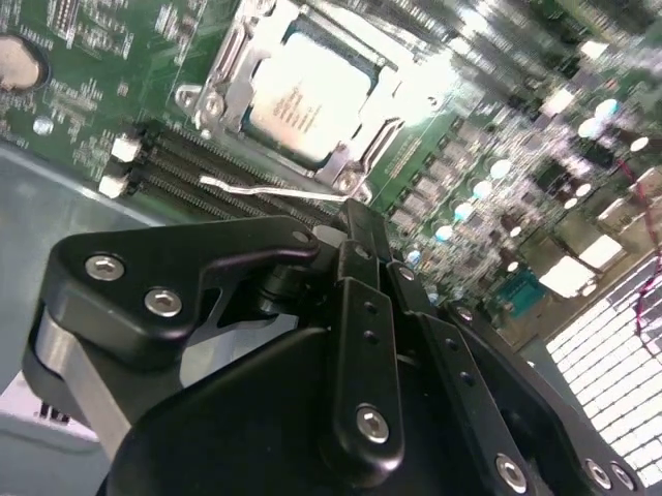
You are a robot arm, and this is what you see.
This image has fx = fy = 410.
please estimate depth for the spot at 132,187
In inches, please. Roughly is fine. 8 in
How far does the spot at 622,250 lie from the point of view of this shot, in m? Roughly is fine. 0.19 m
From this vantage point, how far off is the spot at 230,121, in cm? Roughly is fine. 18 cm
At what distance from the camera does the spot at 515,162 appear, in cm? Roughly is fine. 20 cm
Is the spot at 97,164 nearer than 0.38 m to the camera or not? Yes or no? Yes
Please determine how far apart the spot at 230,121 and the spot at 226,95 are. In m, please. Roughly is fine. 0.01 m
